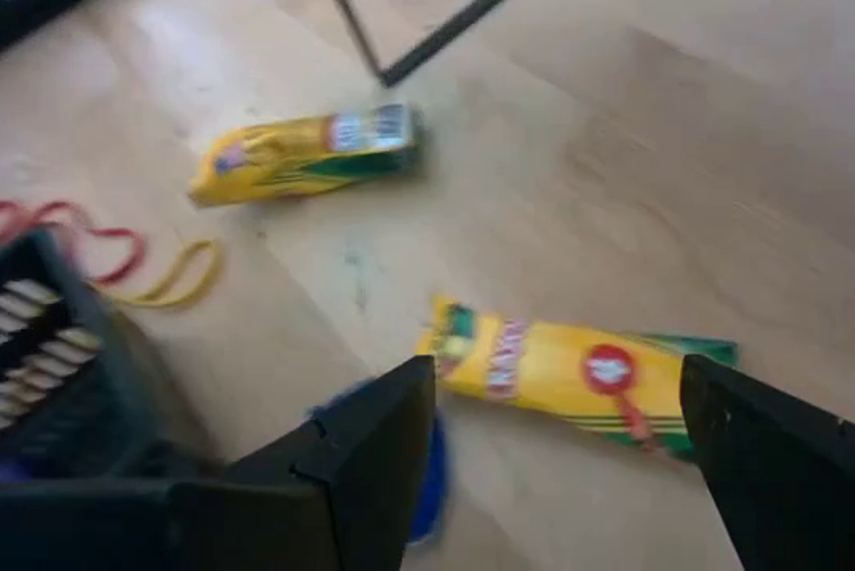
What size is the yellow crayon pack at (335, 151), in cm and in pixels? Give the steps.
True size ≈ 9.2 cm
Opposite edges: (197, 173), (419, 138)
Size in pixels = √((419 − 197)² + (173 − 138)²) = 225 px
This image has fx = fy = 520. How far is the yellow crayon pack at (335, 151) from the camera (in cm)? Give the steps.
Depth = focal length × true size ÷ size in pixels = 520 × 9.2 ÷ 225 = 21.3 cm
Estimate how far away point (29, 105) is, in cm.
31.5
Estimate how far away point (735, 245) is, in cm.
17.6
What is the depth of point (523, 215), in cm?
20.0
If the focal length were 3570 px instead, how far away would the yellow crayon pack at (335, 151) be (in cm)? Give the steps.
Depth = focal length × true size ÷ size in pixels = 3570 × 9.2 ÷ 225 = 146.0 cm
